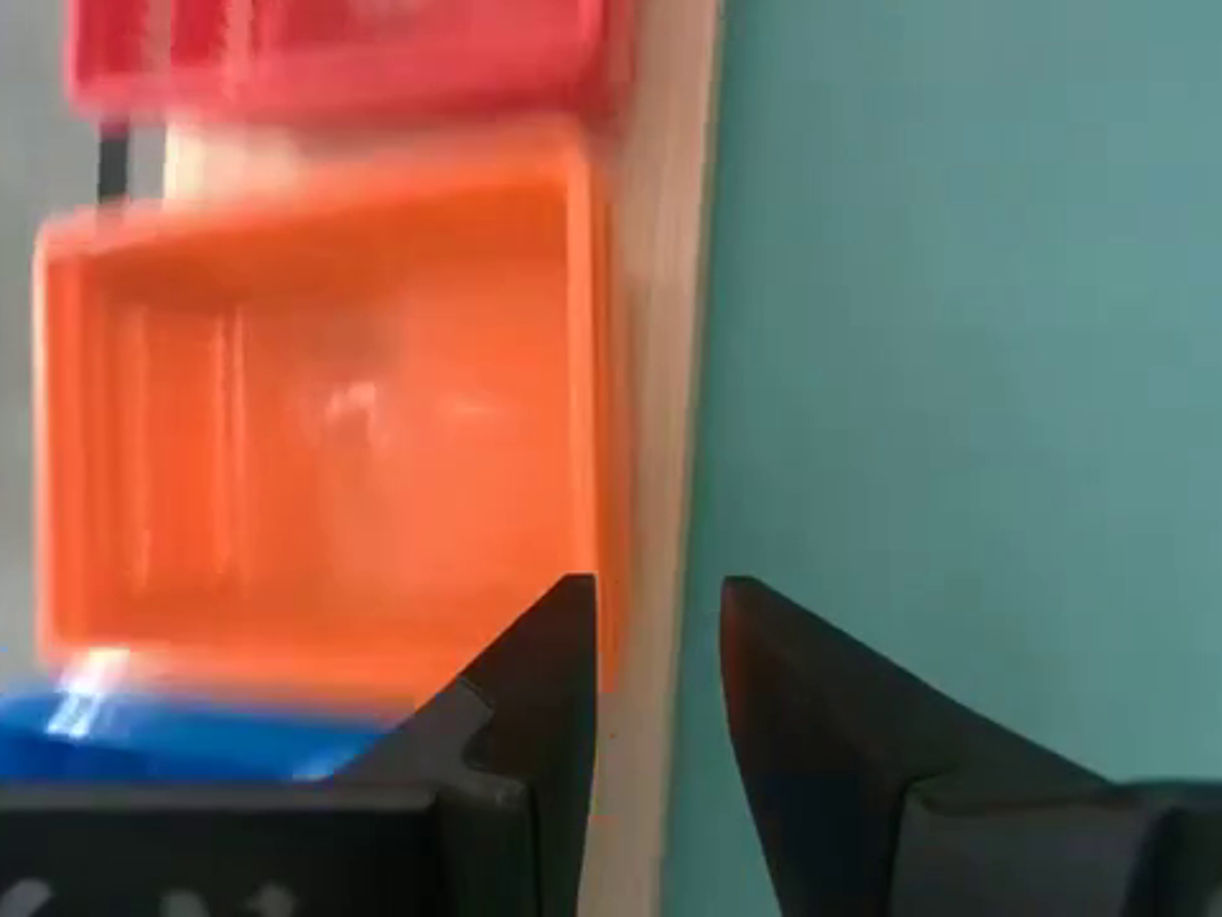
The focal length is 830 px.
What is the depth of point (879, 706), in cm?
6.9
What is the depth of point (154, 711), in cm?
22.2
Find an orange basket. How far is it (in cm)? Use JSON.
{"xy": [332, 431], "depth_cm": 27.2}
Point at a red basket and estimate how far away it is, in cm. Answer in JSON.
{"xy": [174, 36], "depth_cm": 24.5}
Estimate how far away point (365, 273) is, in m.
0.25
